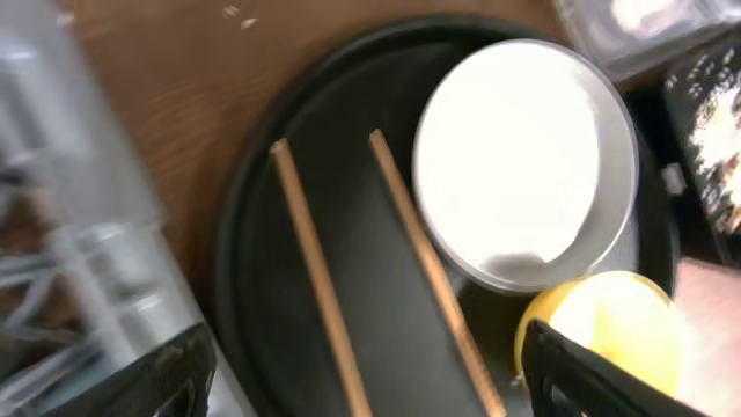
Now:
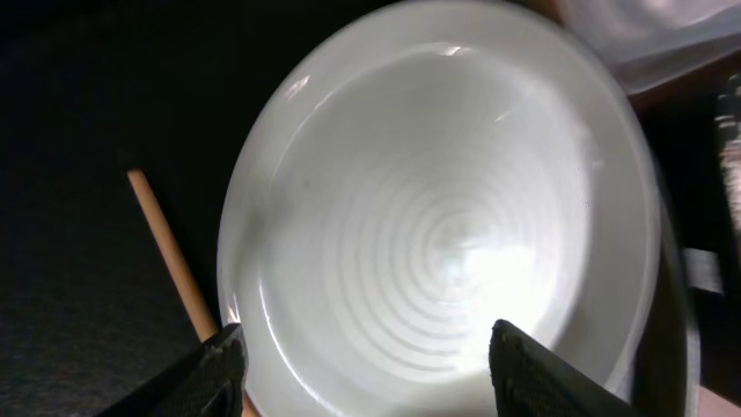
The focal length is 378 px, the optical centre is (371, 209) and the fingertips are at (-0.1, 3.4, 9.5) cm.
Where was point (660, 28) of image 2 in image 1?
[633, 40]
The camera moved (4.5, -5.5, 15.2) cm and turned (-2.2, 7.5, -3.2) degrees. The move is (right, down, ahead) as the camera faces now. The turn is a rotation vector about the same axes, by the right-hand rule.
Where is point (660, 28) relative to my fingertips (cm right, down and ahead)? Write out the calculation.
Match in image 1: (633, 40)
Lens distortion: small
Corrected for the turn = (633, 40) rotated by (2.2, -7.5, 3.2) degrees = (578, 49)
Shift in x = 578 − 660 = -82 px
Pixels from centre = 578 − 371 = 207 px
Depth = (focal length × move right − pixels from centre × move ahead) / shift = (378 × 4.5 − 207 × 15.2) / (-82) = (1701 − 3146.4) / (-82) = -1445.4 / (-82) = 17.6 cm
Right of the camera ≈ 13.6 cm
Down from the camera ≈ -8.6 cm
From the fingertips = (right, down, depth) − fingertips = (13.6, -8.6, 17.6) − (-0.1, 3.4, 9.5) = (13.7, -12.0, 8.1) cm
If I closed now, would that point be between the fingertips? no
